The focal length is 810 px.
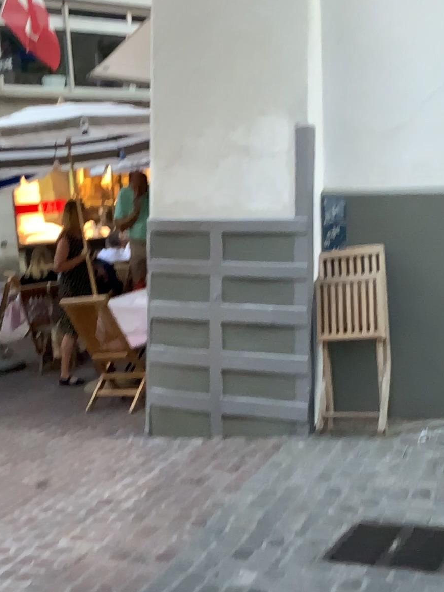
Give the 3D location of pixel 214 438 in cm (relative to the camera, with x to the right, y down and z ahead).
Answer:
(-5, 87, 491)

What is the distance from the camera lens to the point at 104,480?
4582 mm

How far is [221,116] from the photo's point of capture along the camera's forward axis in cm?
471

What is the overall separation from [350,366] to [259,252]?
2.74 ft

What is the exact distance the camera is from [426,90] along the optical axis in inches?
168

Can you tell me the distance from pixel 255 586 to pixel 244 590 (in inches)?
1.9

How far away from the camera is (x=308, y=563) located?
3143 mm

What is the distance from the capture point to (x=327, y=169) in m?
4.62

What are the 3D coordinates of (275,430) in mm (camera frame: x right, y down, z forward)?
(311, 794, 4729)

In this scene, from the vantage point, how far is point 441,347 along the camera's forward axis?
4398 millimetres

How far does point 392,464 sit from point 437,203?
141 cm

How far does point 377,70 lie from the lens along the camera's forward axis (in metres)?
4.39

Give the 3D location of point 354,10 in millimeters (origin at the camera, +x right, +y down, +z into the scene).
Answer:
(718, -1545, 4393)

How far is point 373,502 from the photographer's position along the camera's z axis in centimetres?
363

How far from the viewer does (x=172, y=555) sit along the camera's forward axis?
11.2 feet
